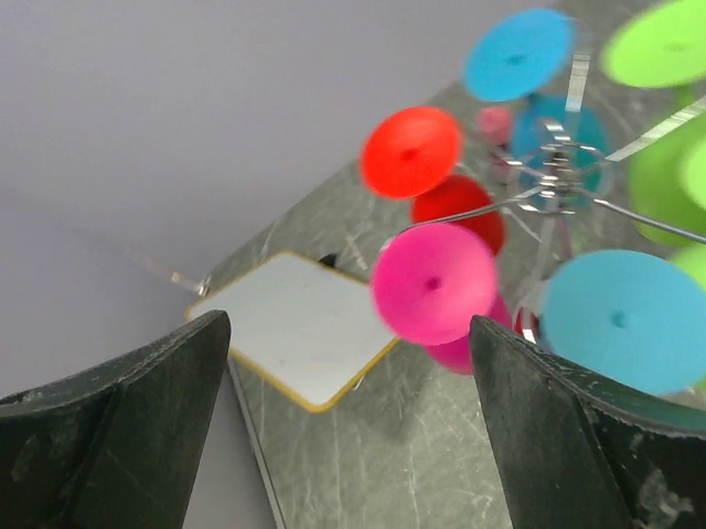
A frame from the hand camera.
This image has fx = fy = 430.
> Point (x=38, y=496) is less than 10 cm from camera, true?
yes
> I want the one farther from the camera, point (x=224, y=122) or point (x=672, y=189). Tell me briefly.
point (x=224, y=122)
> How far is point (x=264, y=98) from me, looking through this camera? Answer in centimetres. Tell me briefly.
Estimated at 66.5 cm.
> Say the depth of point (x=52, y=463). Answer in centimetres. Tell me briefly.
Point (x=52, y=463) sits about 6.5 cm away.
> Tell me how far it is between point (x=473, y=291) and point (x=224, y=122). Answer in centimetres. Tell me briefly.
Around 54.9 cm.
> Between point (x=473, y=291) and point (x=558, y=445), which is nearer the lens? Tell me briefly.
That would be point (x=558, y=445).
